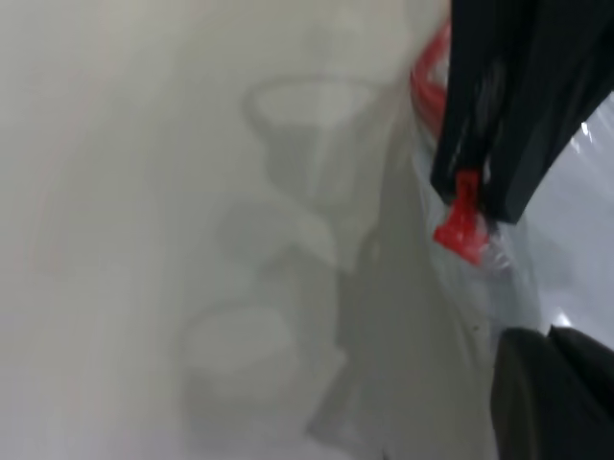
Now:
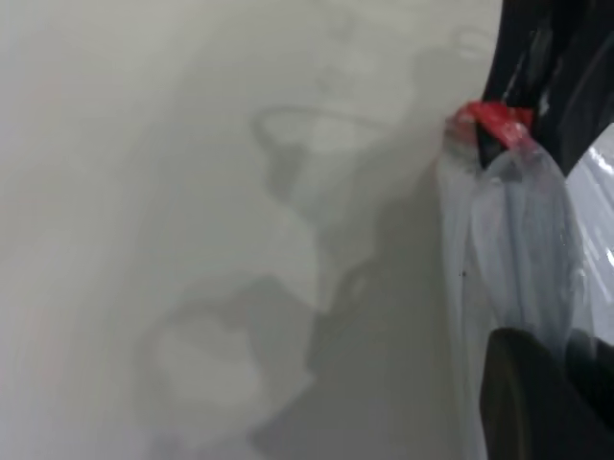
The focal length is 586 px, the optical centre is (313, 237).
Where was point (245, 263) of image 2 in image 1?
[244, 212]
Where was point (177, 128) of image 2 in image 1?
[161, 87]
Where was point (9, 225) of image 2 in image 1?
[19, 208]
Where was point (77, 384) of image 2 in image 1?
[107, 345]
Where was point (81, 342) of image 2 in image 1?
[104, 307]
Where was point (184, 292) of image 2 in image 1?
[191, 248]
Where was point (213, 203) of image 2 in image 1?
[206, 158]
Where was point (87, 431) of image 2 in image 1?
[123, 384]
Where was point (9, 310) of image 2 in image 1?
[34, 287]
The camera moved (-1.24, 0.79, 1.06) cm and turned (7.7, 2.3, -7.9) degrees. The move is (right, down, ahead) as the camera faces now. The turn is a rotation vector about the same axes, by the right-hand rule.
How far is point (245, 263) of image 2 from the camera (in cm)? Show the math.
Match in image 1: (244, 212)
Lens distortion: small
With the camera's turn undone = (244, 212) rotated by (-7.7, -2.3, 7.9) degrees = (219, 280)
Parallax in x = 219 - 245 = -26 px
Pixels from centre = 219 - 313 = -94 px
Depth = (focal length × move right - pixels from centre × move ahead) / parallax = (586 × (-1.24) - (-94) × 1.06) / (-26) = (-726.64 - (-99.64)) / (-26) = -627 / (-26) = 24.1 cm
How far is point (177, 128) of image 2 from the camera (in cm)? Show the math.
Match in image 1: (161, 87)
Lens distortion: small
With the camera's turn undone = (161, 87) rotated by (-7.7, -2.3, 7.9) degrees = (157, 147)
Parallax in x = 157 - 177 = -20 px
Pixels from centre = 157 - 313 = -156 px
Depth = (focal length × move right - pixels from centre × move ahead) / parallax = (586 × (-1.24) - (-156) × 1.06) / (-20) = (-726.64 - (-165.36)) / (-20) = -561.28 / (-20) = 28.1 cm
